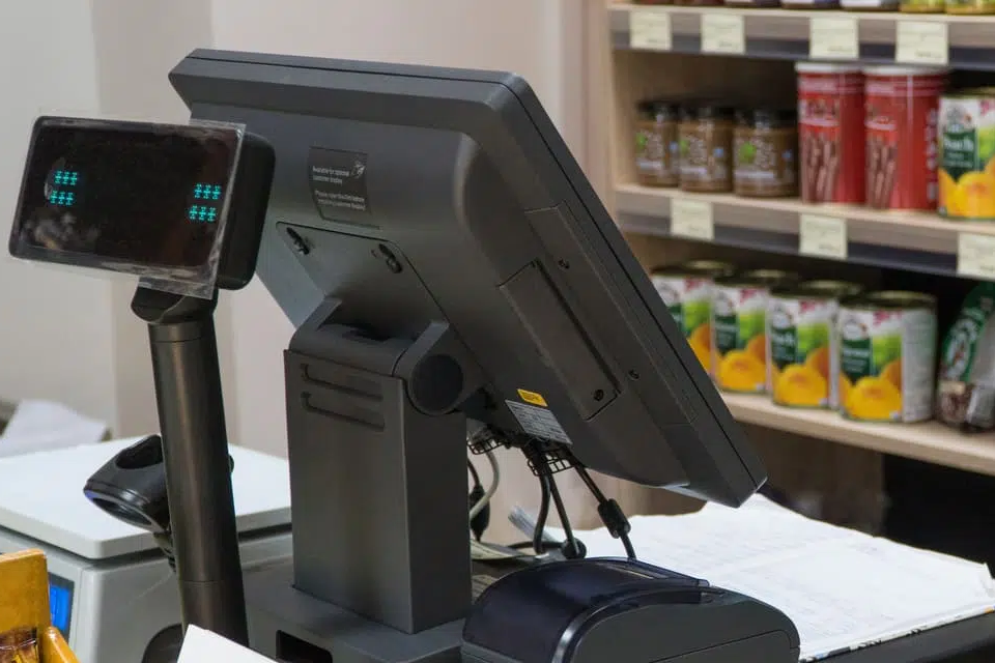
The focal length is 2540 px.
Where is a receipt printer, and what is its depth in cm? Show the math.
Pixel: (626, 646)
Opposite edges: (464, 634), (798, 659)
Span in the image = √((798 - 464)² + (659 - 634)²) = 335 px
Physical span ≈ 19.0 cm
Depth = focal length × physical span / span in the image = 2540 × 19.0 / 335 = 144.1 cm
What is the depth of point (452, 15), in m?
3.191
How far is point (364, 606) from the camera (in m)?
1.541
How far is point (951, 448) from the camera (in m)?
2.722
